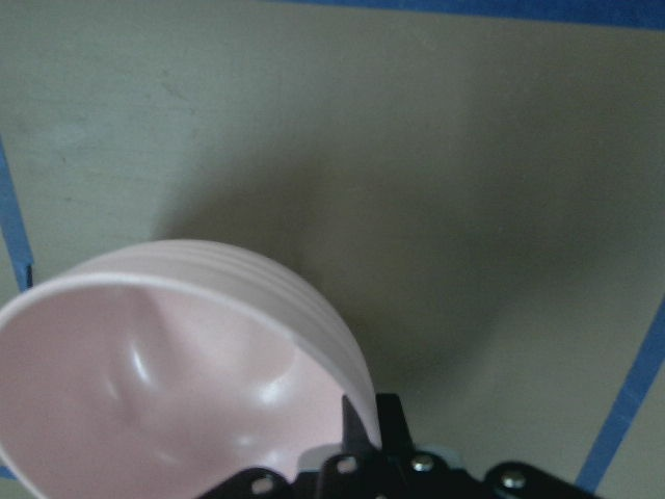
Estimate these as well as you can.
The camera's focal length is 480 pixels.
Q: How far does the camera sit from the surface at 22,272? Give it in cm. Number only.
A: 19.0
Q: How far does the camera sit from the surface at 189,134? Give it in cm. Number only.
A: 15.4
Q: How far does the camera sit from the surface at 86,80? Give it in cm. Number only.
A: 14.9
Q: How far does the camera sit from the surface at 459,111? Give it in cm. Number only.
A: 14.0
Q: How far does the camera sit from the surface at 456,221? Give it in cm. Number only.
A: 15.6
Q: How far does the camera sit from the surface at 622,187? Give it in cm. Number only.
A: 14.4
